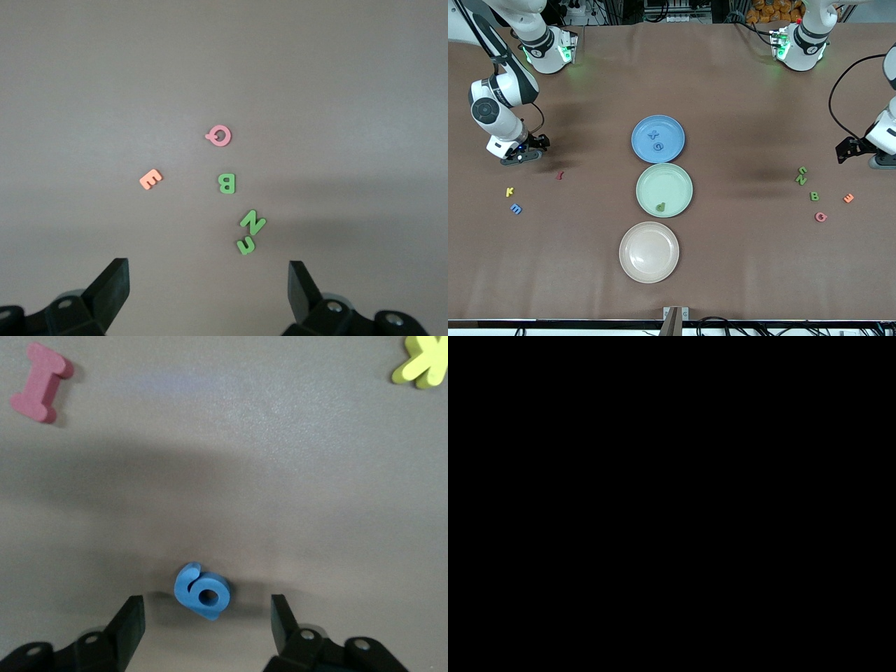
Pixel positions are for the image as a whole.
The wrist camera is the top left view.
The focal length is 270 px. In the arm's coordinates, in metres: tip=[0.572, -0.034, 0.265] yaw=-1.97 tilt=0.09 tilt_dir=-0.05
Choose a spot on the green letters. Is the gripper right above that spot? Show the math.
Green letters: at (252, 222)
Where the gripper would land: (224, 209)
Error right in the picture ≈ 0.043 m
Error up in the picture ≈ -0.020 m
Picture right, in the arm's axes = (cos(yaw), sin(yaw)) = (cos(-1.97), sin(-1.97)) = (-0.389, -0.921)
Picture up, in the arm's axes = (-sin(yaw), cos(yaw)) = (0.921, -0.389)
Move = error right × picture right + error up × picture up = 0.043 × (-0.389, -0.921) + (-0.020) × (0.921, -0.389) = (-0.035, -0.032) m
New position = tip + move = (0.572, -0.034) + (-0.035, -0.032) = (0.537, -0.066) m
Length of the move = √((-0.035)² + (-0.032)²) = 0.047 m
Lined up (within 0.02 m)? 0.047 ≥ 0.02, so no
